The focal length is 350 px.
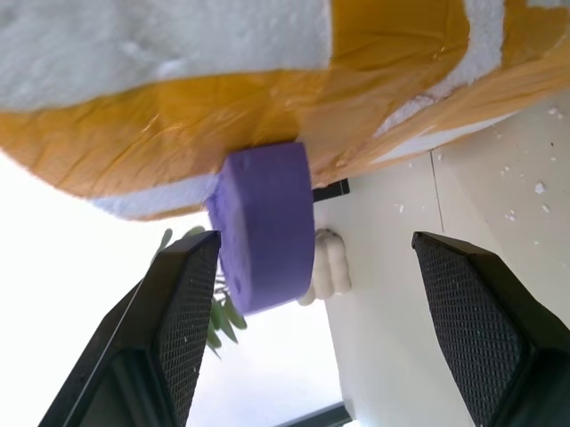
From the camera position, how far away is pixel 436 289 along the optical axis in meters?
0.095

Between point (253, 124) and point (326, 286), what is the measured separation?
48.0cm

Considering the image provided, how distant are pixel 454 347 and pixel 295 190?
5.5 centimetres

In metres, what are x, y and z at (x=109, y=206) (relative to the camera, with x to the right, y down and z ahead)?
(-0.051, -0.002, 0.103)

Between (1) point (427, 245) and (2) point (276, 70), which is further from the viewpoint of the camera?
(1) point (427, 245)

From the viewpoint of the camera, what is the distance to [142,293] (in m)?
0.067

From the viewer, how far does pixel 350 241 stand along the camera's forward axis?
504 millimetres

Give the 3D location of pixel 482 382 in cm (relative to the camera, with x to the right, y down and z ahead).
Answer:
(4.1, 3.5, 7.3)

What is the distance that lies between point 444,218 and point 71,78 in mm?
263

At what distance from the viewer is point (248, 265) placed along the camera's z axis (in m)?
0.099

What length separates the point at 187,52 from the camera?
62 mm

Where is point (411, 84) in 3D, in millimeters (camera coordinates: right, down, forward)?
(30, -31, 83)

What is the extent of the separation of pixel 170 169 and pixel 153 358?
4.8 centimetres

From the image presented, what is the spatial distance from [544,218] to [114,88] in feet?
0.706

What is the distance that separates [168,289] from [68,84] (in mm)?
42

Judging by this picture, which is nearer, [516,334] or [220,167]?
[516,334]

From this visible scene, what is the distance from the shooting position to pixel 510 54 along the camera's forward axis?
0.084 meters

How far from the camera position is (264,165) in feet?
0.296

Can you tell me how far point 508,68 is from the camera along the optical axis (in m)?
0.088

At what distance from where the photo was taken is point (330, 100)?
8.1cm

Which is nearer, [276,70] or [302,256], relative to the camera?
[276,70]
